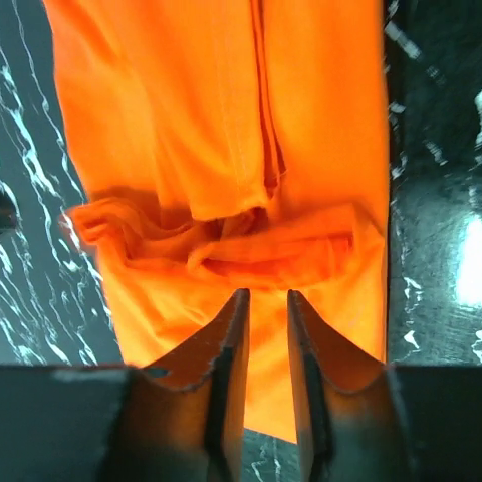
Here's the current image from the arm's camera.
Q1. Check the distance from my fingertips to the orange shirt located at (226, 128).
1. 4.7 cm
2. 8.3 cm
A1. 2

